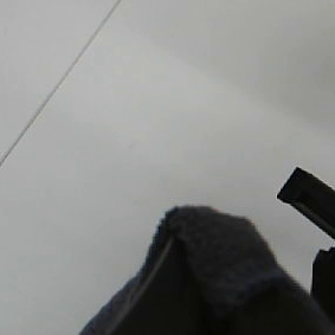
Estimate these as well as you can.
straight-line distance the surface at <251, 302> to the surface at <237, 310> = 0.3 centimetres
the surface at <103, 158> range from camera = 64.7 centimetres
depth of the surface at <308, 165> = 58.0 centimetres
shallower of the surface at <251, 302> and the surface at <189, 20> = the surface at <251, 302>
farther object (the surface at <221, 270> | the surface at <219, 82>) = the surface at <219, 82>
